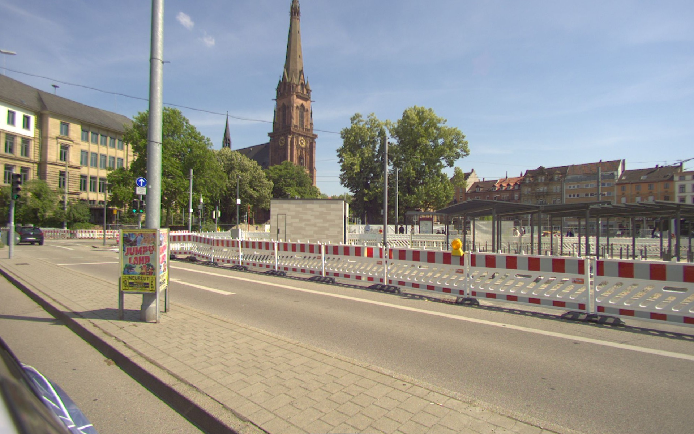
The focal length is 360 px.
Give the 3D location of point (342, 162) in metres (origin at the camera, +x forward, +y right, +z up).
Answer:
(63.02, 0.11, 9.12)

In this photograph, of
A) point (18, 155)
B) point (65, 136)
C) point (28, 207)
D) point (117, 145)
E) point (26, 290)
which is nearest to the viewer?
point (26, 290)

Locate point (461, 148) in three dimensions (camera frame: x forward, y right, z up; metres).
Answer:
(55.87, 18.51, 10.21)

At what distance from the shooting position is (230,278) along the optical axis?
421 inches

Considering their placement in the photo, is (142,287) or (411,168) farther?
(411,168)

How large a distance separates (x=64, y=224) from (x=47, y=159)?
15.9 metres

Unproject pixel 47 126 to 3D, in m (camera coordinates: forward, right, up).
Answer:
(58.87, -48.06, 14.22)

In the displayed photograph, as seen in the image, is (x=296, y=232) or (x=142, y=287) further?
(x=296, y=232)

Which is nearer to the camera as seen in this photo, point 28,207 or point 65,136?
point 28,207

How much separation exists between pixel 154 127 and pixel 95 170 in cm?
7567

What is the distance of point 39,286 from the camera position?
815 cm

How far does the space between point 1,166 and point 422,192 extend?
62092 mm

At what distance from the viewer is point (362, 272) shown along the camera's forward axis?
40.8 ft

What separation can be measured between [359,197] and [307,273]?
1871 inches

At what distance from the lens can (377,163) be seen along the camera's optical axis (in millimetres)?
57993

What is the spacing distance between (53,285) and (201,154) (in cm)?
5360

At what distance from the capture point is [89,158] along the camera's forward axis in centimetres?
6558

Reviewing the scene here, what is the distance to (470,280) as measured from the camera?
1072cm

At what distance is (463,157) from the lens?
2222 inches

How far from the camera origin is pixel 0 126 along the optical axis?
53110 mm

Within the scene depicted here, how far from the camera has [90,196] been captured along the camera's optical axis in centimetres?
6596

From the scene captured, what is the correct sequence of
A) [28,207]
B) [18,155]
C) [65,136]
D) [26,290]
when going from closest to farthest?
[26,290] < [28,207] < [18,155] < [65,136]

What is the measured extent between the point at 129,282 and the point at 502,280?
1126 cm
